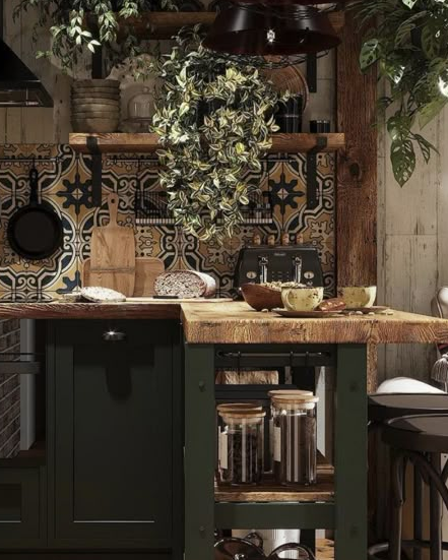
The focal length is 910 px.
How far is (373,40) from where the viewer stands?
12.6 feet

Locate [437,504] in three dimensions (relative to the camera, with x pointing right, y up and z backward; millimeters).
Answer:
(583, -615, -2586)

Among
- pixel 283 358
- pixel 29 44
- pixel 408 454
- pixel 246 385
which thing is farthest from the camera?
pixel 29 44

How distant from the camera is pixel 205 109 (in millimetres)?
3836

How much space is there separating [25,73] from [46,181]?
624 millimetres

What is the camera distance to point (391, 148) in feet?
13.1

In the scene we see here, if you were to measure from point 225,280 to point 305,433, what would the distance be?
190cm

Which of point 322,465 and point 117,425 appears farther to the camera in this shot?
point 117,425

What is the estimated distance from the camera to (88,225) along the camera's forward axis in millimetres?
4192

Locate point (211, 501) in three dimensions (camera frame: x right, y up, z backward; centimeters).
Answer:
(-3, -54, -227)

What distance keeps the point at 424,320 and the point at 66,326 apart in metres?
1.74

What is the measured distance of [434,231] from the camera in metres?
4.32

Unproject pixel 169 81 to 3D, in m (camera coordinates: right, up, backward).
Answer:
(-0.24, 0.86, -3.91)

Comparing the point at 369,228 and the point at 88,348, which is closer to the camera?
the point at 88,348

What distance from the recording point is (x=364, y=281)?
4.17 meters

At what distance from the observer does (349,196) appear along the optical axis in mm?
4183

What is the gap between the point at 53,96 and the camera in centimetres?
419

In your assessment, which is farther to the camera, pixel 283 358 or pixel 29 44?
pixel 29 44

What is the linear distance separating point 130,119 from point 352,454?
2167 mm

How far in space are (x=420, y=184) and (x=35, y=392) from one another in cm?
202

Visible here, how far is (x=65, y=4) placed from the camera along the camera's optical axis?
389 cm

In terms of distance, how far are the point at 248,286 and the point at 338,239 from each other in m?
1.72

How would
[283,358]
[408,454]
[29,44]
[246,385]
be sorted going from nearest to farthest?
[408,454] < [283,358] < [246,385] < [29,44]
